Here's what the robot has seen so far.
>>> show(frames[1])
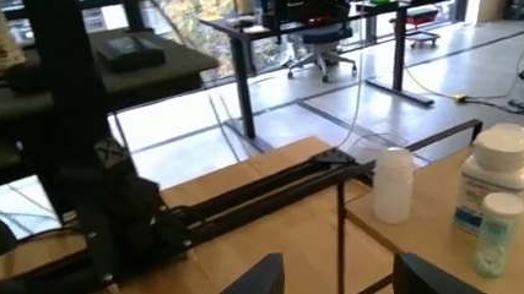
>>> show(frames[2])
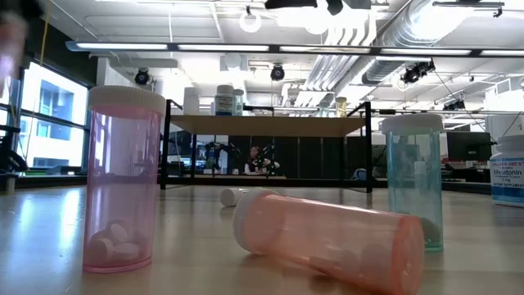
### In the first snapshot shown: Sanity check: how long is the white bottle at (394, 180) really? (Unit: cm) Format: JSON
{"estimate_cm": 6.8}

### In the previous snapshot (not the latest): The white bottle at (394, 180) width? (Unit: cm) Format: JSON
{"estimate_cm": 3.6}

